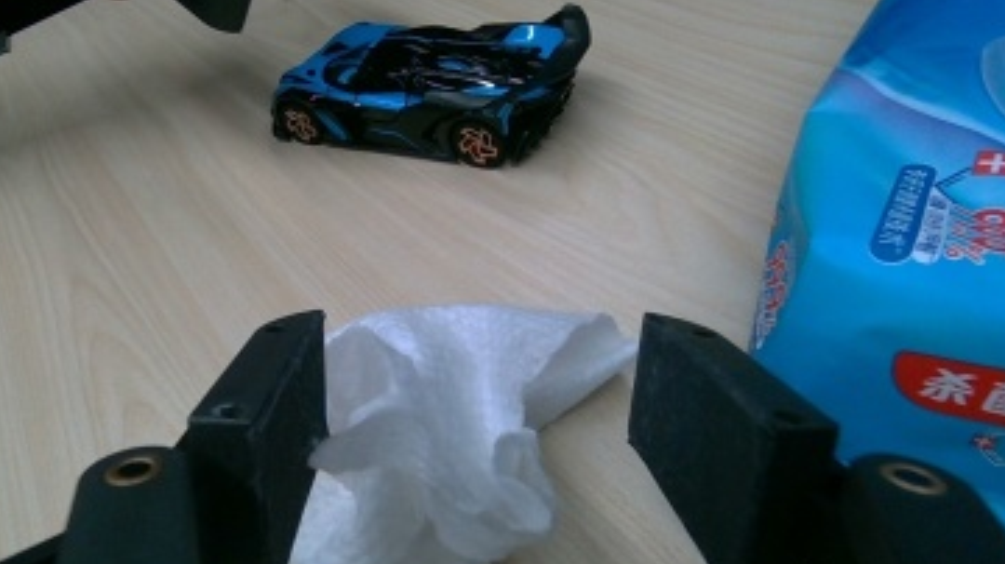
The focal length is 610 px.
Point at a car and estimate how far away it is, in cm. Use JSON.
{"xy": [436, 93], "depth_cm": 23.6}
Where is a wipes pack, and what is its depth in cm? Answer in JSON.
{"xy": [883, 316], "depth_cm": 10.1}
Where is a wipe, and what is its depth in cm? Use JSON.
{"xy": [453, 375], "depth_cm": 13.6}
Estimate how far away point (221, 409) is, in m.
0.071
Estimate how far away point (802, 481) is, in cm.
6.8
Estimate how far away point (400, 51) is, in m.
0.263
